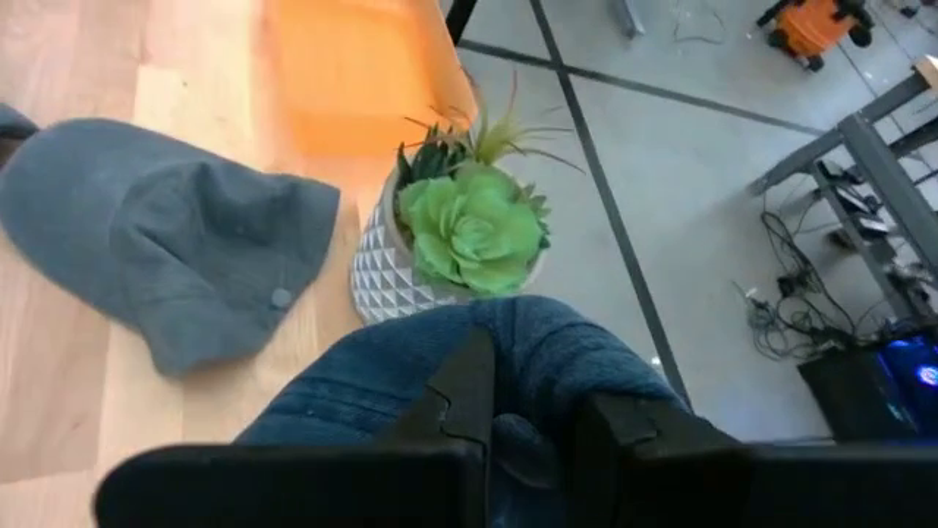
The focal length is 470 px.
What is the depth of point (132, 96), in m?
0.417
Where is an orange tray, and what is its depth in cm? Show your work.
Position in the image: (367, 63)
Endpoints: (276, 77), (465, 77)
Size in the image = 465 - 276 = 189 px
Real size ≈ 19.9 cm
Distance = focal length * real size / size in the image = 470 * 19.9 / 189 = 49.5 cm
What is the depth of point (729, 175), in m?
2.514
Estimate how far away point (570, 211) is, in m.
1.887
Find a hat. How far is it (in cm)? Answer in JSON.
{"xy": [181, 236], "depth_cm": 32.5}
